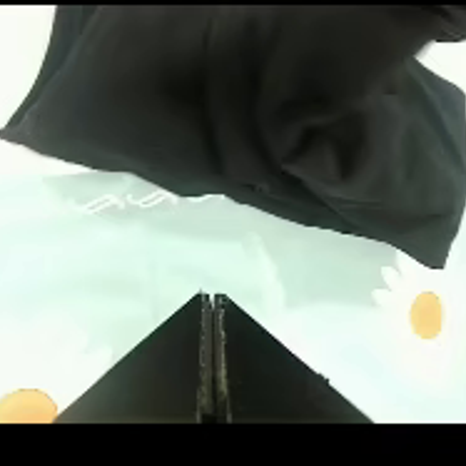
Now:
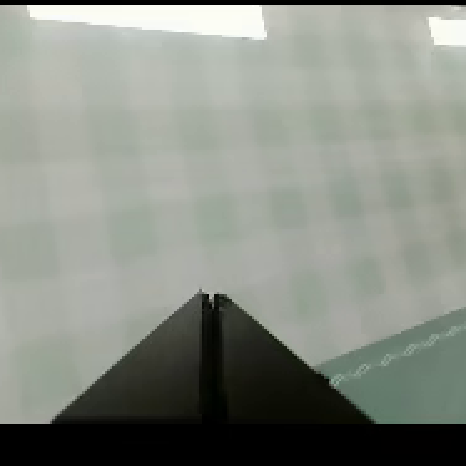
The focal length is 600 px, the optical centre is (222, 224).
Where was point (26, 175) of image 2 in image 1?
out of view
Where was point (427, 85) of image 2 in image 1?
out of view
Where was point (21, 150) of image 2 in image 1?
out of view
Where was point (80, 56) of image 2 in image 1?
out of view
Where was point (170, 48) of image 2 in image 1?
out of view
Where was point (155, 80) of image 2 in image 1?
out of view
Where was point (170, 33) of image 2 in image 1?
out of view
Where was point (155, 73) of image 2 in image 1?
out of view
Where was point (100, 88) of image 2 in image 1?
out of view
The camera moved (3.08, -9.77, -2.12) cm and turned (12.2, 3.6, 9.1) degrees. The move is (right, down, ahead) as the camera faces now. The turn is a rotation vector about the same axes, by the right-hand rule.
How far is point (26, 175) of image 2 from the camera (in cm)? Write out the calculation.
Same point in image 1: out of view, so can't triangulate
Depth ≈ 41.1 cm
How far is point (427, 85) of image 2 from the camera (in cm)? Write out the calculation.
Same point in image 1: out of view, so can't triangulate
Depth ≈ 69.2 cm
